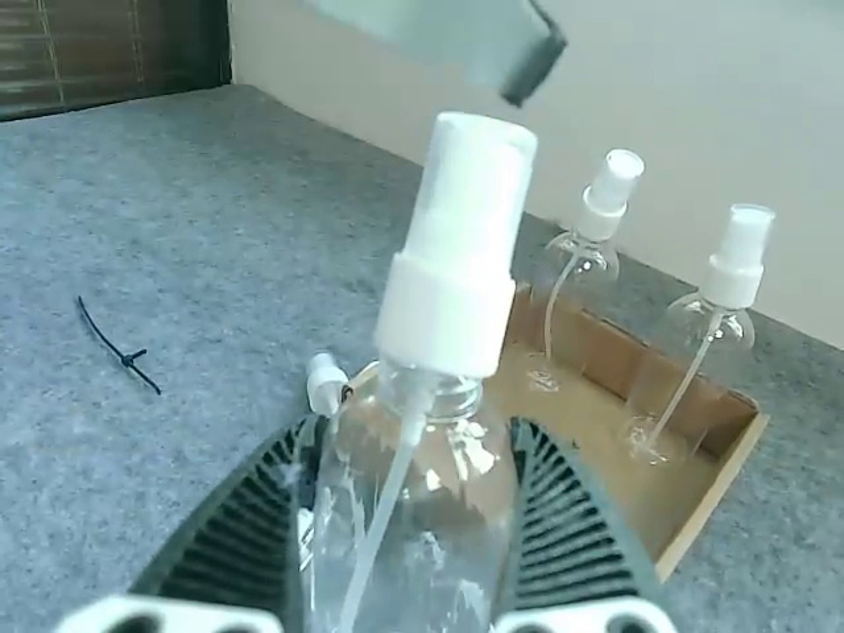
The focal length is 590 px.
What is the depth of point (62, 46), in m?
0.602
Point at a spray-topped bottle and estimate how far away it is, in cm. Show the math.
Position in the image: (575, 276)
Edges: (550, 242), (618, 267)
Span in the image = sqrt((618 - 550)^2 + (267 - 242)^2) = 72 px
Actual span ≈ 3.7 cm
Distance from the camera = focal length * actual span / span in the image = 590 * 3.7 / 72 = 30.3 cm
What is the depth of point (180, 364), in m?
0.336
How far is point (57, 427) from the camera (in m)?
0.291
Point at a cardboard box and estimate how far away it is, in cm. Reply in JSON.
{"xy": [666, 501], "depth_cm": 29.8}
